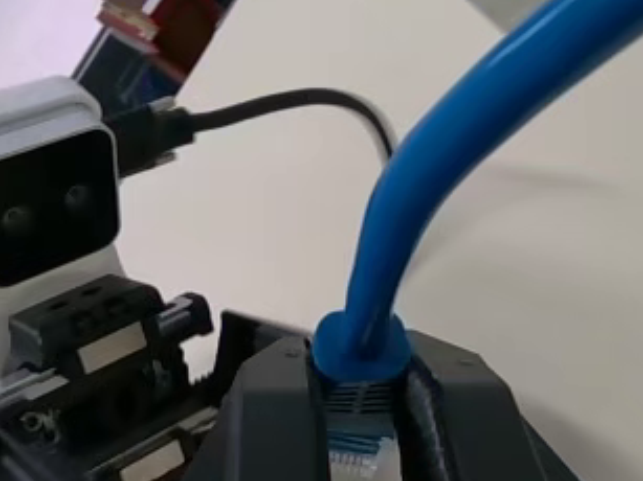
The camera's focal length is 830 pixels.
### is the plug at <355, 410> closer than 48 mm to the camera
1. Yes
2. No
2

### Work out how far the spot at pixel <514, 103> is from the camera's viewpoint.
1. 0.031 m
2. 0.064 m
2

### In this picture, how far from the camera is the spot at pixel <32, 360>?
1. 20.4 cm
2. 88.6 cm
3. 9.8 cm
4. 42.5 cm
1

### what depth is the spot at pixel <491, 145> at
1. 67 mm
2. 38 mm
1

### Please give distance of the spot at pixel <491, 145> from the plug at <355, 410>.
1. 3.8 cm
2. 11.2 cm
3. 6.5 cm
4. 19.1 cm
1

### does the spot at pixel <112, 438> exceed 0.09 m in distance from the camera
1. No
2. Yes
2

